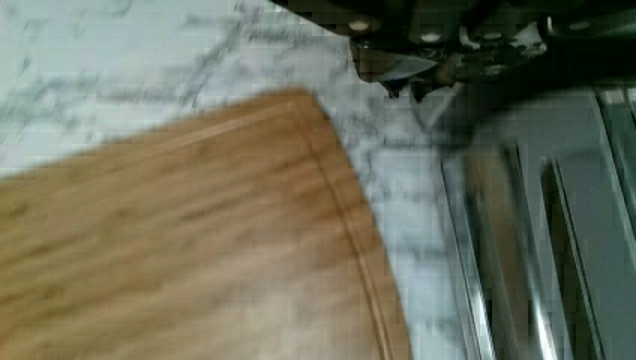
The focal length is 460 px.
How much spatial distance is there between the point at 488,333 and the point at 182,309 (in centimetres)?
23.6

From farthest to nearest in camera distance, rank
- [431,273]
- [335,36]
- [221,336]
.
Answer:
1. [335,36]
2. [431,273]
3. [221,336]

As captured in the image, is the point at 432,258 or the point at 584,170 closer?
the point at 584,170

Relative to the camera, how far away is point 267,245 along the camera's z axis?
0.386m

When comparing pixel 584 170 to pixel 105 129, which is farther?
pixel 105 129

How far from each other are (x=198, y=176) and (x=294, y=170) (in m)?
0.082

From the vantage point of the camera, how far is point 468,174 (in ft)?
1.064

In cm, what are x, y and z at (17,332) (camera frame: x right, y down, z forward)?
(-24.4, 12.4, 36.6)

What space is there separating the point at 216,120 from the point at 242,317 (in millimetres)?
169

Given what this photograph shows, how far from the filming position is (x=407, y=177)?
0.419m

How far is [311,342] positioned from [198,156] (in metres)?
0.182

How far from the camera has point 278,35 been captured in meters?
0.445

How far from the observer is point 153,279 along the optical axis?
0.377 meters

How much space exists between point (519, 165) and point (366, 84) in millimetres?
241

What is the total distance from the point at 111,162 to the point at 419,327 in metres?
0.297

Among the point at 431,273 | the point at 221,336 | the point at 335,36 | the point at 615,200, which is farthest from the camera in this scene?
the point at 335,36

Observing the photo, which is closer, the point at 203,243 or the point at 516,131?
the point at 516,131

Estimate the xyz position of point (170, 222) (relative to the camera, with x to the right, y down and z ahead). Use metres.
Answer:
(-0.130, 0.039, 0.388)

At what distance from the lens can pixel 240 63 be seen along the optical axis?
0.438 meters

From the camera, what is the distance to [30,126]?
421mm

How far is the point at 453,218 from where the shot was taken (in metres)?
0.361

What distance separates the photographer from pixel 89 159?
399 mm

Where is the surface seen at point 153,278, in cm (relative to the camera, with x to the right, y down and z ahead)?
(-13.9, 8.4, 37.8)
